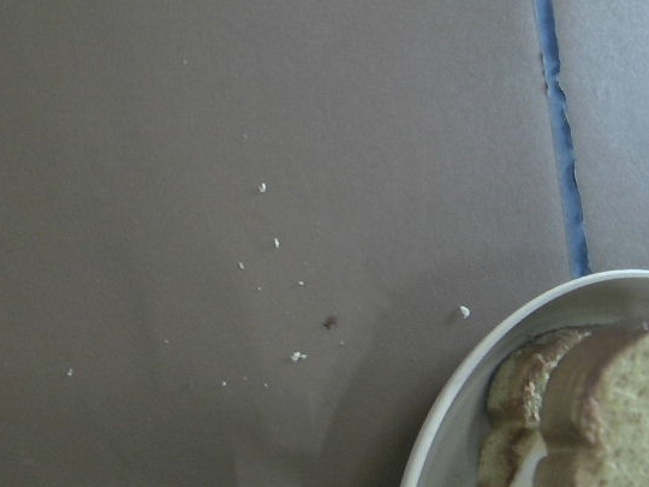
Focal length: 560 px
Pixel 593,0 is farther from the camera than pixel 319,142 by 5.4 cm.
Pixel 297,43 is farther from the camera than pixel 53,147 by 3.2 cm.
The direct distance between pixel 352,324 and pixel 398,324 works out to 1.8 cm.
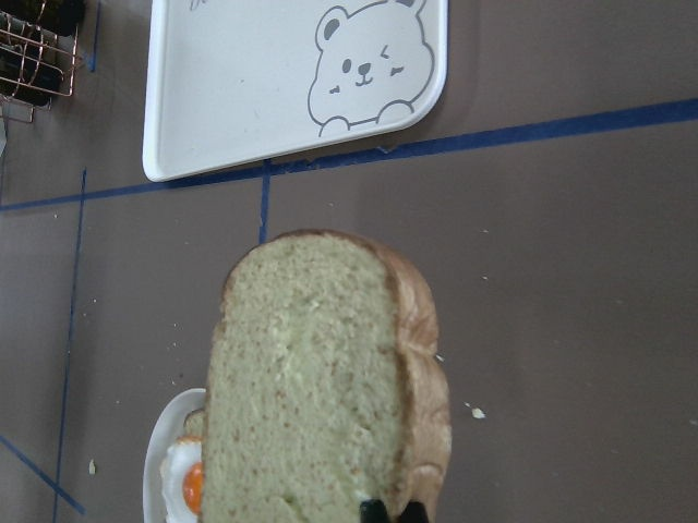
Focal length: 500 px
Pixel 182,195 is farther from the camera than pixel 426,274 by 20.4 cm.
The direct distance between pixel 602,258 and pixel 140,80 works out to 56.5 cm.
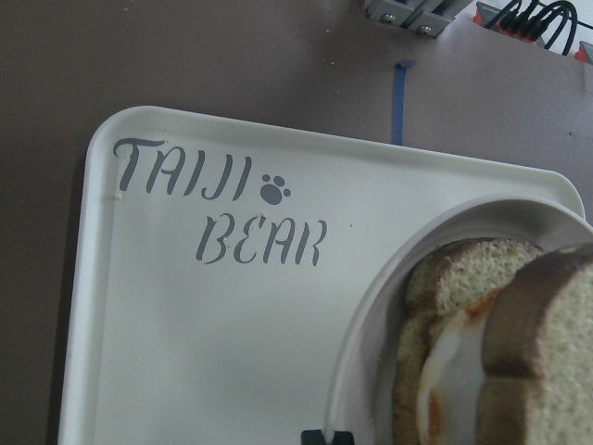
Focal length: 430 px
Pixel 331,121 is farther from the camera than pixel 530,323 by 17.8 cm.
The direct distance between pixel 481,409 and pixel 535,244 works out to 11.7 cm.
